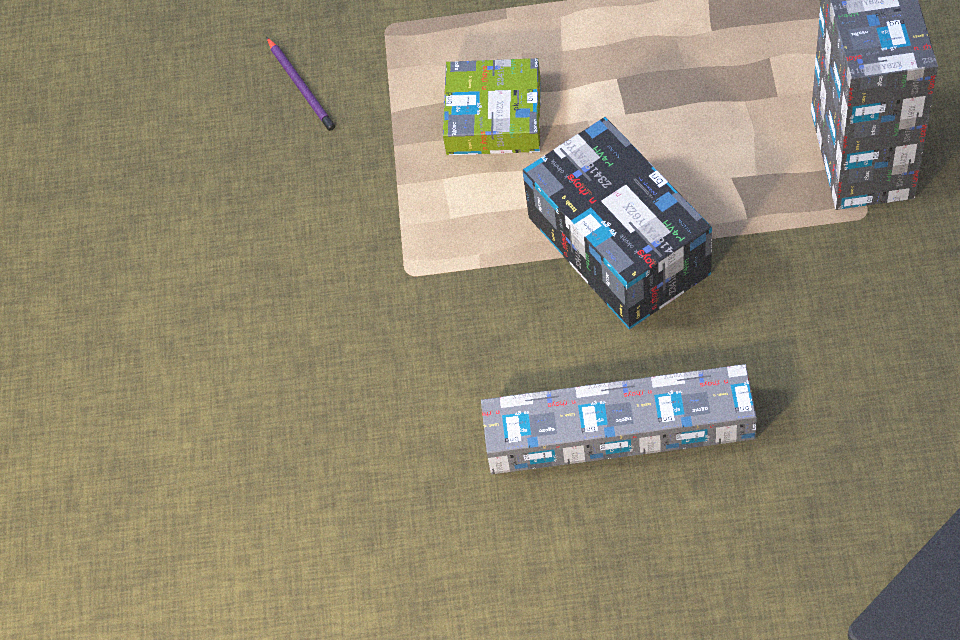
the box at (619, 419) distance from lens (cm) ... 138
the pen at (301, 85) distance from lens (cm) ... 159
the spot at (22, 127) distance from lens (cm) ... 161
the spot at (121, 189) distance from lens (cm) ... 157
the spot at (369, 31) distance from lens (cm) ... 163
